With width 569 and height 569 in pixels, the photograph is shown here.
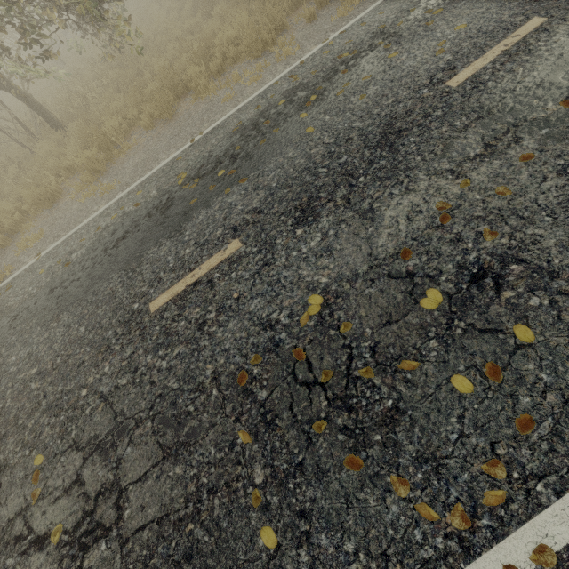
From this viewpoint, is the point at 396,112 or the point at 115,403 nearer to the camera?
the point at 115,403

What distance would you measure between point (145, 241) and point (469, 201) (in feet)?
14.9

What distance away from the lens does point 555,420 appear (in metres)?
1.95

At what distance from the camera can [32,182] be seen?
852cm

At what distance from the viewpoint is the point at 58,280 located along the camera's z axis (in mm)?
5176

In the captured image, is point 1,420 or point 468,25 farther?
point 468,25

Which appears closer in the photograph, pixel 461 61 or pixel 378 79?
pixel 461 61

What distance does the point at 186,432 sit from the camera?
2811 millimetres

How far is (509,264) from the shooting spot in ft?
8.15

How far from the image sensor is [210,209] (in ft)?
14.6

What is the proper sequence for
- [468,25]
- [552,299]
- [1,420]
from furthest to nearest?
[468,25], [1,420], [552,299]

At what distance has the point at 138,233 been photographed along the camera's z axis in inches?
194

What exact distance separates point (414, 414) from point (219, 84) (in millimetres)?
8559

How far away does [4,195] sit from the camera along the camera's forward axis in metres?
9.48

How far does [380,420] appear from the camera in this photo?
2.29 m

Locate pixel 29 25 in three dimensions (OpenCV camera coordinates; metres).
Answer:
(-5.80, -5.90, 6.48)

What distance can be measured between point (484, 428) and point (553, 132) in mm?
3034

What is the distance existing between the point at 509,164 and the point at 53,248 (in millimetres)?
7864

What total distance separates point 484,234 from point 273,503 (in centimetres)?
299

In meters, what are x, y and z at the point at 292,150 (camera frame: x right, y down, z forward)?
(0.13, -2.07, 4.39)

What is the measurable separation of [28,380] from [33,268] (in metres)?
2.97

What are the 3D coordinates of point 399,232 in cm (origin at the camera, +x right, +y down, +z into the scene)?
(121, -55, 300)

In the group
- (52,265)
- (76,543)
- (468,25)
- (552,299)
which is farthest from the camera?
(52,265)
